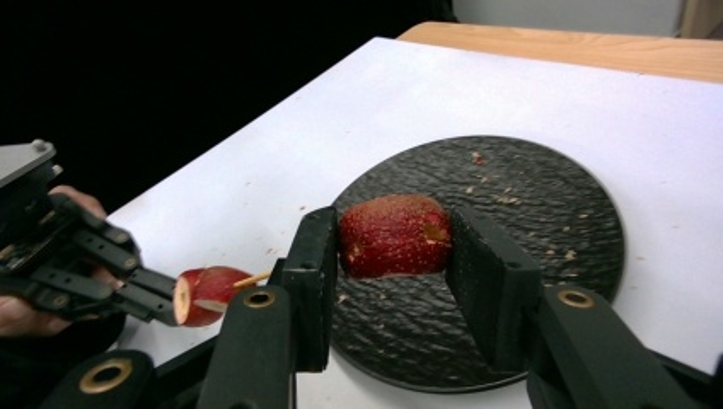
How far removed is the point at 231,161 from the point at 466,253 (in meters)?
0.463

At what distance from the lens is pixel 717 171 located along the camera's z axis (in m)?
0.234

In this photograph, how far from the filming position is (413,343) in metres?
0.215

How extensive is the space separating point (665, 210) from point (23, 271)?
39.1 cm

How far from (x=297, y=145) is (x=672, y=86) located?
0.367 m

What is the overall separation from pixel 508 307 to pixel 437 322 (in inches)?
6.36

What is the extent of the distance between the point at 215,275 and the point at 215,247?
0.734 ft

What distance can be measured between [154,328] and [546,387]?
0.351 meters

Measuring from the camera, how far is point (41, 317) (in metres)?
0.243

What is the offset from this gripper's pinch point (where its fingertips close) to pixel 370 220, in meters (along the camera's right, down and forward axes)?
(-0.006, -0.002, -0.015)

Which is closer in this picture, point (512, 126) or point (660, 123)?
point (660, 123)

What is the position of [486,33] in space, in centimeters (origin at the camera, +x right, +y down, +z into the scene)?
(17.6, -24.0, 51.7)

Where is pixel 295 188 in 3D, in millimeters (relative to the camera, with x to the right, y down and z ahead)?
(-70, -17, 398)

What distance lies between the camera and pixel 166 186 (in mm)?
518

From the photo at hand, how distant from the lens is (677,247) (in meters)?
0.212

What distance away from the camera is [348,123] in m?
0.451

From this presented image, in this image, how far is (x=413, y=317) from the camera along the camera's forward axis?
23.0 cm

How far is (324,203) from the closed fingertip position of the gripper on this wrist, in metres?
0.252

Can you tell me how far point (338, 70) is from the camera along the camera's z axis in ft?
1.883

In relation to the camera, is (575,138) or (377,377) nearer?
(377,377)

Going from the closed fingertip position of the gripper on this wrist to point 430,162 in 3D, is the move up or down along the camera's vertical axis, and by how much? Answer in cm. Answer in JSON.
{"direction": "up", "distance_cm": 4.2}

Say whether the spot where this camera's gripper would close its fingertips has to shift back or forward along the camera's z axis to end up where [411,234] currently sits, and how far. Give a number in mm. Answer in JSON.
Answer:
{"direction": "back", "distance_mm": 18}

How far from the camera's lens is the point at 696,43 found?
350 millimetres

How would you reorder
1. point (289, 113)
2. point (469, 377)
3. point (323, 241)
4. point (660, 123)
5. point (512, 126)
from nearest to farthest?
1. point (323, 241)
2. point (469, 377)
3. point (660, 123)
4. point (512, 126)
5. point (289, 113)

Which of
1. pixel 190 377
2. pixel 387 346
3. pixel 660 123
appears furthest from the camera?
pixel 660 123

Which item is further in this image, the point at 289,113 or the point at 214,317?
the point at 289,113

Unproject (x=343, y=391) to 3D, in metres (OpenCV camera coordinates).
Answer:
(-0.011, 0.115, 0.227)
